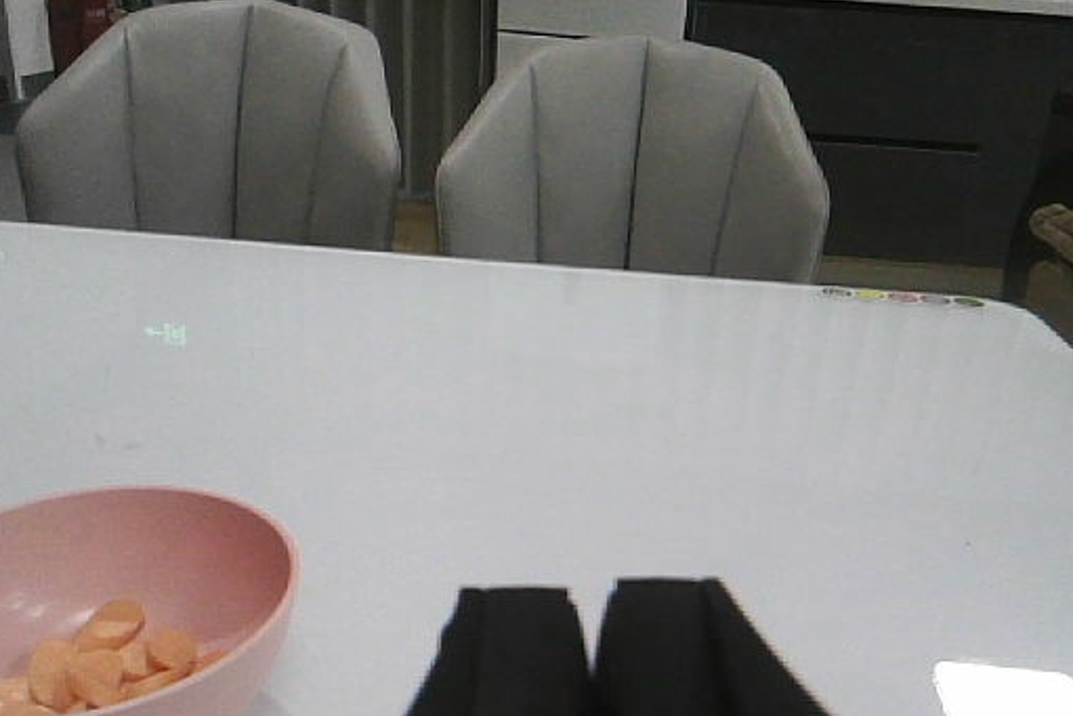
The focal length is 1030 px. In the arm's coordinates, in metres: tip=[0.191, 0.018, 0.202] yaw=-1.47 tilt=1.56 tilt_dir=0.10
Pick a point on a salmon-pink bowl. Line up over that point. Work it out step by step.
Salmon-pink bowl: pixel (15, 580)
Going straight down, the gripper lands at: (593, 663)
Error right in the picture ≈ -0.201 m
Error up in the picture ≈ 0.223 m
Picture right, in the arm's axes = (cos(yaw), sin(yaw)) = (cos(-1.47), sin(-1.47)) = (0.101, -0.995)
Picture up, in the arm's axes = (-sin(yaw), cos(yaw)) = (0.995, 0.101)
Move = error right · picture right + error up · picture up = -0.201 · (0.101, -0.995) + 0.223 · (0.995, 0.101) = (0.202, 0.223) m
Target = tip + move = (0.191, 0.018) + (0.202, 0.223) = (0.393, 0.241) m
Length of the move = √(0.202² + 0.223²) = 0.301 m
Lined up before moving (within 0.02 m)? 0.301 ≥ 0.02, so no
